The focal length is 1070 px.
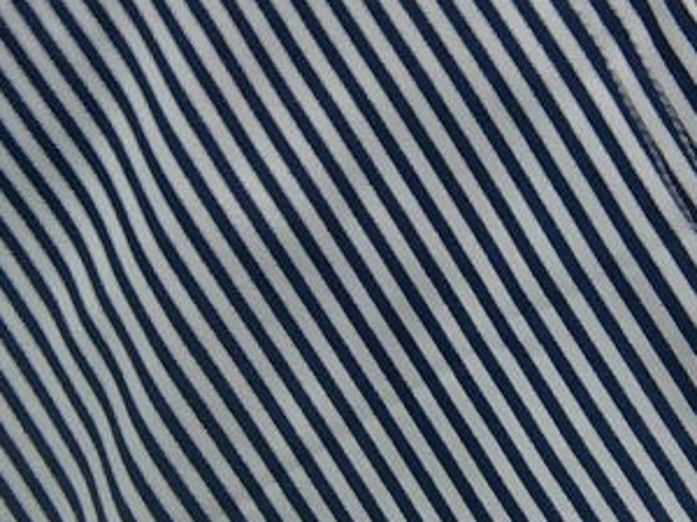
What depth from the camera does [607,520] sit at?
0.748ft

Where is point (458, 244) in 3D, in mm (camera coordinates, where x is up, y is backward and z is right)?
(3, -228, 23)

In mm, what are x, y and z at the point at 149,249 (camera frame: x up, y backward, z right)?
(3, -231, -43)

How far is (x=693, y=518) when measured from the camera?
22.6 cm

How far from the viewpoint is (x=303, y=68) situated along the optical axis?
0.748 ft

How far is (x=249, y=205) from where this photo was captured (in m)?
0.228

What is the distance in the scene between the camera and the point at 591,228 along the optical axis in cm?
22.3

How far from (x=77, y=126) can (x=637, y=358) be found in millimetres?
130

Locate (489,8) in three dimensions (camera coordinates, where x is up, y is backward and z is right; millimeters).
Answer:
(53, -224, 29)

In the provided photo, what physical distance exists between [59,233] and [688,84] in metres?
0.138

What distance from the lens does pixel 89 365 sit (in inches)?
9.39

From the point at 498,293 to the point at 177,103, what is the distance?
0.080 meters

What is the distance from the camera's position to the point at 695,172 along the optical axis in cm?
22.0

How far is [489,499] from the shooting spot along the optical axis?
0.230m

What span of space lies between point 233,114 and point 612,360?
0.313 ft

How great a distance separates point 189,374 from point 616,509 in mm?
95

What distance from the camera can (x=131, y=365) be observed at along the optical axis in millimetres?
235

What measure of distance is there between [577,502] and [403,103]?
0.303 feet
